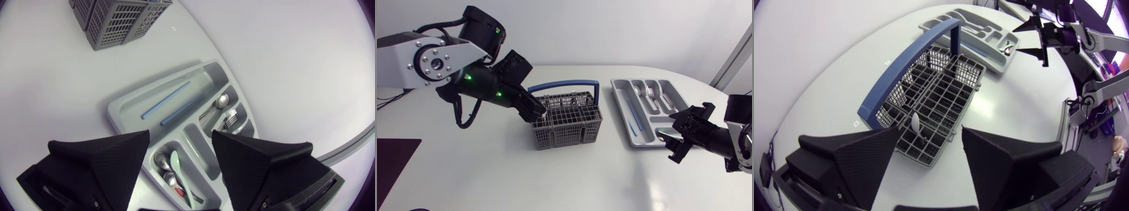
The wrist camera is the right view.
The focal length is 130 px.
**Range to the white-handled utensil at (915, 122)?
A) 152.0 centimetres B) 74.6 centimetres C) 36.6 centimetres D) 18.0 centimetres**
D

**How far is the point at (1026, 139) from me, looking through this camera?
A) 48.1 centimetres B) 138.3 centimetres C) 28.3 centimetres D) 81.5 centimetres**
C

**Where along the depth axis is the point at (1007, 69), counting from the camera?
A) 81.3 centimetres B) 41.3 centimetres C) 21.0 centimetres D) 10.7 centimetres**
B

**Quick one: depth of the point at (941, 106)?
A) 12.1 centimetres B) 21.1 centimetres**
B

